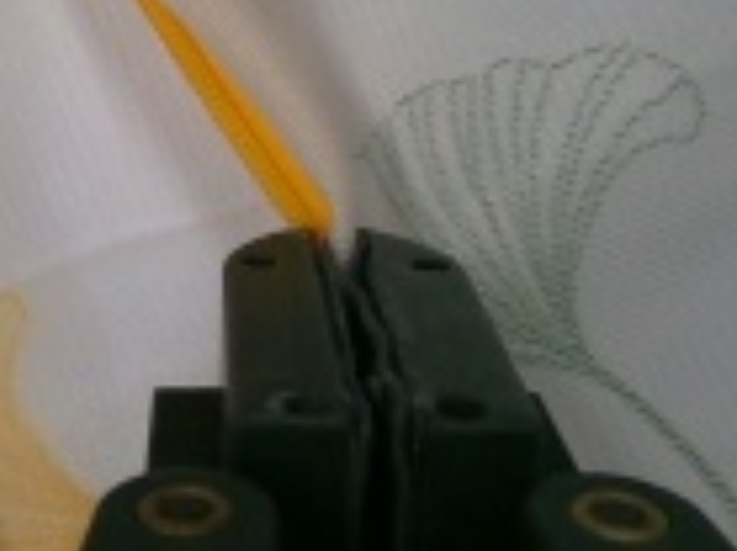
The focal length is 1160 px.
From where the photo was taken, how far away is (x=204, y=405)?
0.089 metres

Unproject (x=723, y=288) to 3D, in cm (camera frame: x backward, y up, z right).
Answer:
(-11.9, -0.1, 3.4)

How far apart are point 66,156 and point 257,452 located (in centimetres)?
5.6

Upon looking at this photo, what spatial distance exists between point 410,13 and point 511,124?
16 mm

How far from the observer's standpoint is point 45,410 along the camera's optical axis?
11.4 centimetres

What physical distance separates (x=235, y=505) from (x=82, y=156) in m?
0.061

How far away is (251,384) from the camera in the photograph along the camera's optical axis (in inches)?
3.12

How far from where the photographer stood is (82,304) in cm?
11.6

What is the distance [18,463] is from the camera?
0.370 ft

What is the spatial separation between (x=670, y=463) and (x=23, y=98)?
0.076 metres

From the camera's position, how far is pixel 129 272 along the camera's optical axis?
0.384 feet

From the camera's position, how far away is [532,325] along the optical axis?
117mm

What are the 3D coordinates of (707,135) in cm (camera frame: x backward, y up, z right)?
(-12.2, 1.4, 3.4)

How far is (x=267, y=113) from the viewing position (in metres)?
0.121

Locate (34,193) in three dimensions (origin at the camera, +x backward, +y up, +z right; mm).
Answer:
(-119, 9, -36)

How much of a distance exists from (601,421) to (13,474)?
0.190 feet

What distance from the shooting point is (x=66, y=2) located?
0.123 metres
